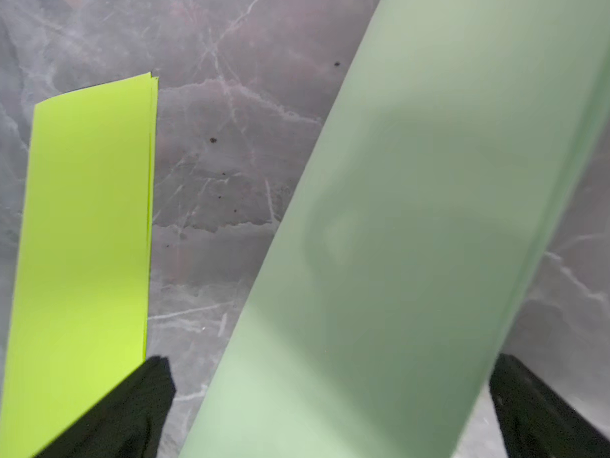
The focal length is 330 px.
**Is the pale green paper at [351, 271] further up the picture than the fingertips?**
Yes

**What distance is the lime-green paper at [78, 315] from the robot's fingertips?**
About 0.185 m

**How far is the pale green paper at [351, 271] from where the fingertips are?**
About 0.057 m

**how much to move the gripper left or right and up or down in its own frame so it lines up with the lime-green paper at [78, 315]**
0.152 m left, 0.066 m down

